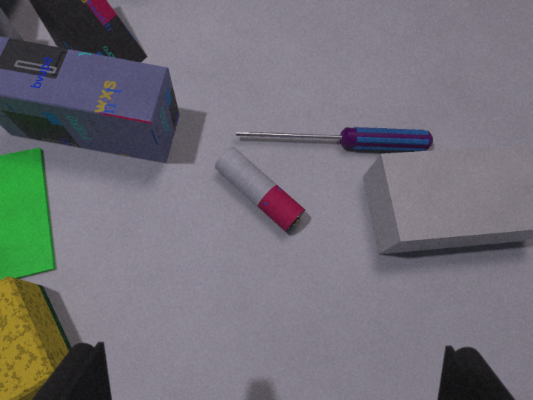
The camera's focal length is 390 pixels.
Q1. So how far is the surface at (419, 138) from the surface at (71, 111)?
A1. 24.5cm

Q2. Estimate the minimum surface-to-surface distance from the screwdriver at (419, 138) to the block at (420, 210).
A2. 1.5cm

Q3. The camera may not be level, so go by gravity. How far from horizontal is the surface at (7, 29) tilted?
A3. 90 degrees

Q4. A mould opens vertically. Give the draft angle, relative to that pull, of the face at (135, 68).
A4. 90 degrees

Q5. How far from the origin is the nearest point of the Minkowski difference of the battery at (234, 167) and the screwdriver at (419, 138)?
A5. 1.2cm

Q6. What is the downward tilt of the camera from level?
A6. 70 degrees

